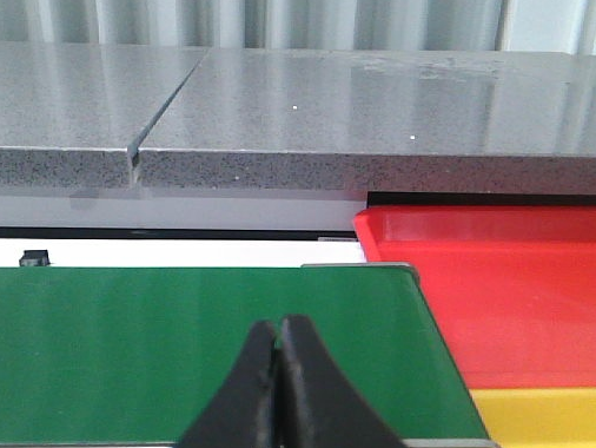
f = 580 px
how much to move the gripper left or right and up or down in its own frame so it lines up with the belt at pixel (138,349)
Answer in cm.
7.2 cm left and 10.2 cm down
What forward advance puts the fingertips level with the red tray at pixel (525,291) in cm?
32.4 cm
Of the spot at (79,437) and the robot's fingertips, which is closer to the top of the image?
The robot's fingertips
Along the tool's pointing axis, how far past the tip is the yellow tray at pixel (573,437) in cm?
15.9 cm
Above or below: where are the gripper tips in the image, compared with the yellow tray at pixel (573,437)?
Above
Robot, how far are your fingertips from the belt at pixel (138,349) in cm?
20.0 cm
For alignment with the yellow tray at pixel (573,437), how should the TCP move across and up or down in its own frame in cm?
16.4 cm right and 16.4 cm down
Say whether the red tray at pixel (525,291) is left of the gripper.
Nope
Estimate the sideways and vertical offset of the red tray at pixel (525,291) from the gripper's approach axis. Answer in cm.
20.6 cm right and 16.3 cm down
